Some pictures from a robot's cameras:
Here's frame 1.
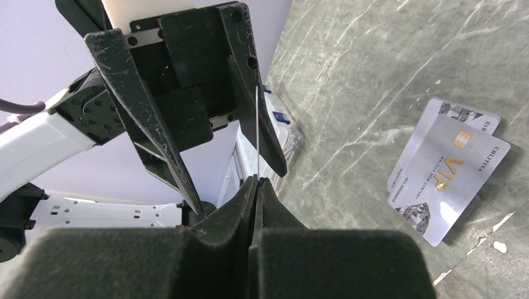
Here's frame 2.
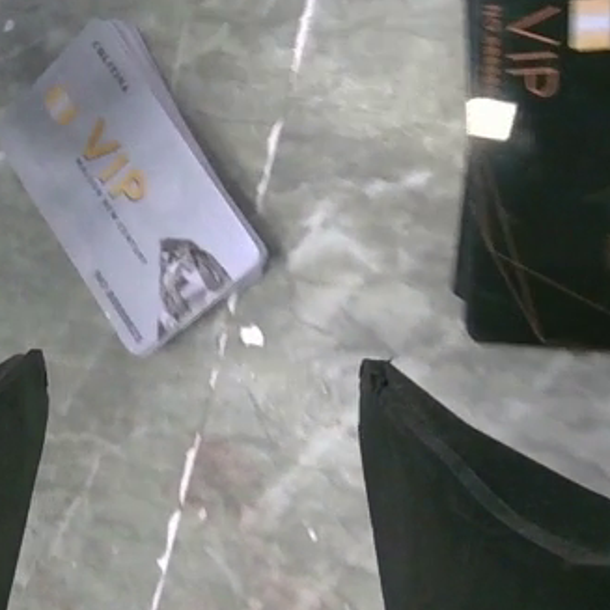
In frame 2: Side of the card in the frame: left.
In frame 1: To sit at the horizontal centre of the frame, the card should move left.
